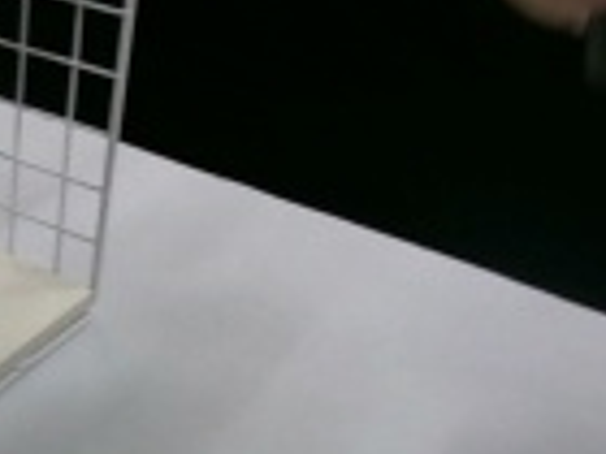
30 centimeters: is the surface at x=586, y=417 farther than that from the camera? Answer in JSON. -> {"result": true}
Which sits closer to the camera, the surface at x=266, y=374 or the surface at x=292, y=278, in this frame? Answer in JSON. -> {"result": "surface at x=266, y=374"}
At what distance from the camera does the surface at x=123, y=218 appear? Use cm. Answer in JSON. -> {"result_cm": 51.1}
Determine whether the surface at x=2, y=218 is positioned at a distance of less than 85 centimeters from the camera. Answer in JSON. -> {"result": true}
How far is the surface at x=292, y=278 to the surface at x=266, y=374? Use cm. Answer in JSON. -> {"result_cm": 8.6}
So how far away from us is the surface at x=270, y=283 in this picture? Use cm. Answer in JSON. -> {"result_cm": 48.5}
